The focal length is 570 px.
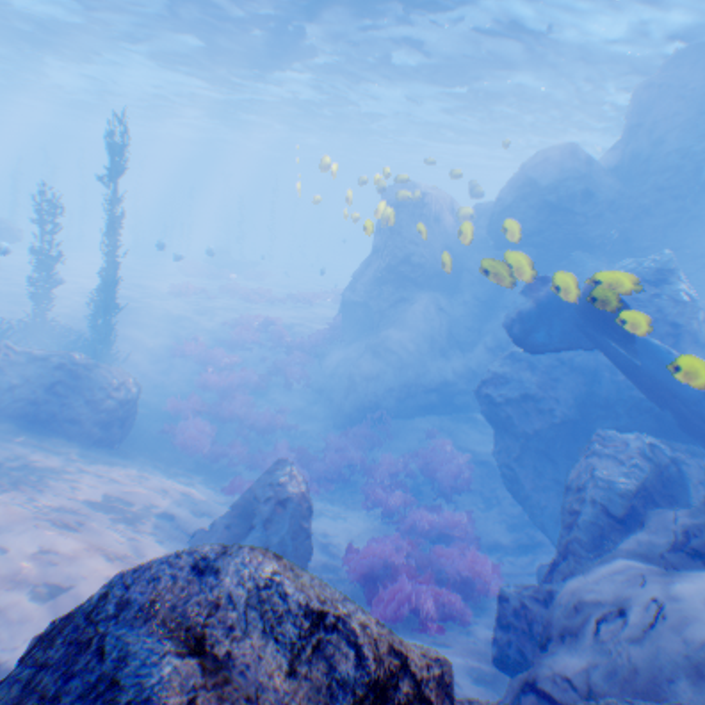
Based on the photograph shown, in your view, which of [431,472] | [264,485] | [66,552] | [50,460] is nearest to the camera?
[66,552]

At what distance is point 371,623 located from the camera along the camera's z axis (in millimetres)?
2471

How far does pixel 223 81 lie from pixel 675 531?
3514cm

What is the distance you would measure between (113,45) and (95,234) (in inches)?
1648

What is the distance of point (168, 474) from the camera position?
1442cm

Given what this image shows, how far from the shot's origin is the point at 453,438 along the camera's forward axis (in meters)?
17.7

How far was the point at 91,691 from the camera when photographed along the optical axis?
1825 mm

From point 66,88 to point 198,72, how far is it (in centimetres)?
1771

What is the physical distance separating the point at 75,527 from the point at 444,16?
762 inches

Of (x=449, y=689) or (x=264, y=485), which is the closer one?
(x=449, y=689)

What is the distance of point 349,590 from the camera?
10.7 m

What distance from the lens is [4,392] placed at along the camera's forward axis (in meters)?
14.0

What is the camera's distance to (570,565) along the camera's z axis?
8439mm

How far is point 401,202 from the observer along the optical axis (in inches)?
725

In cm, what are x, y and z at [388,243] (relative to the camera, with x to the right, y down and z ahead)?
(138, -408, 2037)

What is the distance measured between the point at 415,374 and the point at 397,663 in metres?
16.4

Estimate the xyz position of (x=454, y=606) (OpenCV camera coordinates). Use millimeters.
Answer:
(1724, 4075, 9888)

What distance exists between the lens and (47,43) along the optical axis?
30459 mm

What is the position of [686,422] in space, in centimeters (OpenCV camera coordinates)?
(650, 131, 1095)

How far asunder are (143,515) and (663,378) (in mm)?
10169

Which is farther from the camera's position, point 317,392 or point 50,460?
point 317,392

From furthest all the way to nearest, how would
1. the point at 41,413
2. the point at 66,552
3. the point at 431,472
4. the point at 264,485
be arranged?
the point at 431,472 > the point at 41,413 > the point at 264,485 > the point at 66,552

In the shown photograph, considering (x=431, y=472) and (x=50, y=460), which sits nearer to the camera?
(x=50, y=460)
